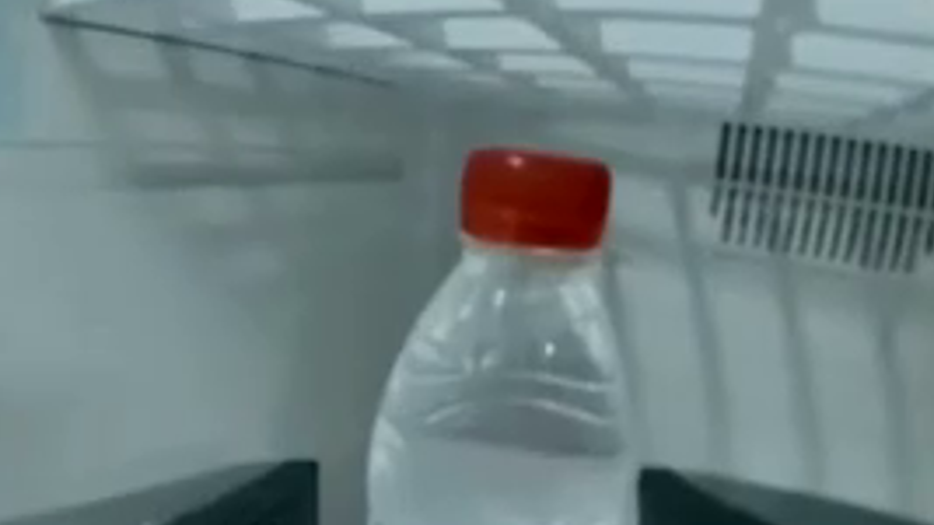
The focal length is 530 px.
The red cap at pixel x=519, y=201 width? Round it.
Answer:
Somewhere near 2 centimetres.
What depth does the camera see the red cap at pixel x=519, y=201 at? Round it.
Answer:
10 centimetres or so.
